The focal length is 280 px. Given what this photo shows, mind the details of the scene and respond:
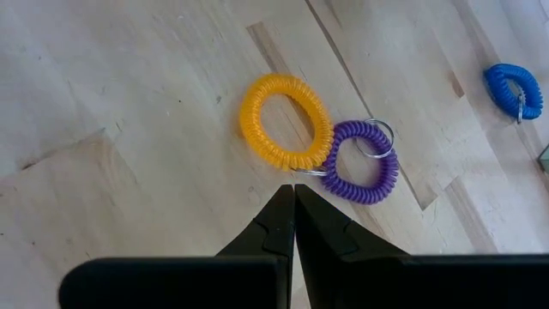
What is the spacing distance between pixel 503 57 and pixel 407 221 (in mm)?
172

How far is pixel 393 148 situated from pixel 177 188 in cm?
12.7

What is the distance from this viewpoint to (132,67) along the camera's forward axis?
0.13 meters

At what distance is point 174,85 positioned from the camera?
0.14 metres

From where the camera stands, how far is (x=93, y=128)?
125 mm

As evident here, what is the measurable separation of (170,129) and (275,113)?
0.06 metres

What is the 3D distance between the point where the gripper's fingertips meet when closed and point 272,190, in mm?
44

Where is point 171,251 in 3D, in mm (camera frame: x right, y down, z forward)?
(-48, 47, 132)

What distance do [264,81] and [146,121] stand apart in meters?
0.06

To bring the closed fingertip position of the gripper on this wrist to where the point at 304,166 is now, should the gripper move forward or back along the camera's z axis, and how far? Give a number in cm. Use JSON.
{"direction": "forward", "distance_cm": 3.3}

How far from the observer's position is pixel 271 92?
0.15 meters

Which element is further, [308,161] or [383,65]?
[383,65]

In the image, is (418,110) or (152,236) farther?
(418,110)

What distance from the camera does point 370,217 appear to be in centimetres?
17.3

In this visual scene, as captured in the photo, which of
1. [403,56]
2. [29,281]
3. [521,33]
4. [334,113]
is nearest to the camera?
[29,281]

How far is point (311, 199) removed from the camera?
9.1cm

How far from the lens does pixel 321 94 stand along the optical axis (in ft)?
0.55

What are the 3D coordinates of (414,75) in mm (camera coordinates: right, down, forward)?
(100, -55, 196)

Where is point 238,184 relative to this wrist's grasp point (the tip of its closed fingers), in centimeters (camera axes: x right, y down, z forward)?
(-2.8, -0.2, 3.7)

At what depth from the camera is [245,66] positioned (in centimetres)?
15.2

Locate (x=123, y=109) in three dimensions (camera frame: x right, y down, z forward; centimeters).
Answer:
(-6.9, -2.0, 12.9)

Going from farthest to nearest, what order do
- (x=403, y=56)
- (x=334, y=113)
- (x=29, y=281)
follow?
(x=403, y=56) → (x=334, y=113) → (x=29, y=281)

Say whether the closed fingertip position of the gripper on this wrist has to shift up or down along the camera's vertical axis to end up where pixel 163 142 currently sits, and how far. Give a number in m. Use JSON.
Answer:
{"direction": "up", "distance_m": 0.024}

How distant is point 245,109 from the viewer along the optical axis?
0.14m

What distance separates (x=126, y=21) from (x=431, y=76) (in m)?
0.20

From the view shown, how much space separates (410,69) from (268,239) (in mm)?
180
